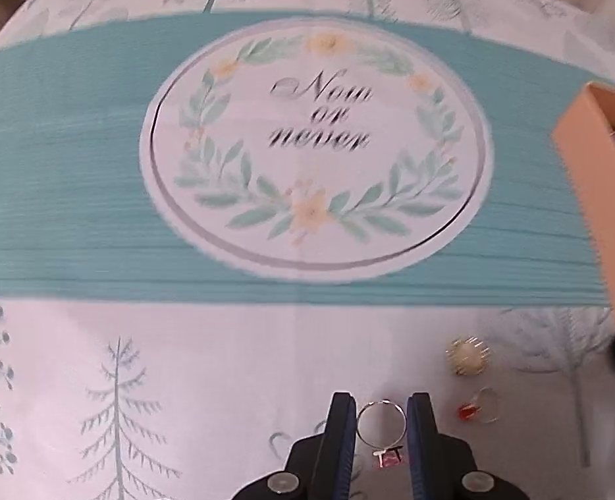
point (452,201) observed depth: 20.1 centimeters
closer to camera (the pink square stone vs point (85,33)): The pink square stone
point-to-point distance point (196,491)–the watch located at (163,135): Can't see any watch
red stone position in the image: (481,406)
